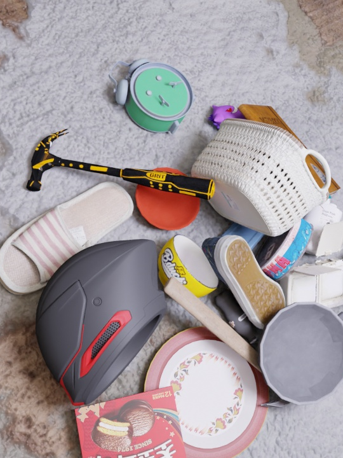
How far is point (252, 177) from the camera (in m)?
0.981
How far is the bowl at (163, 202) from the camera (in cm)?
107.6
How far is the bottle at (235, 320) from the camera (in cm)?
106.7
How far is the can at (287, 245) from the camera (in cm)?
109.7
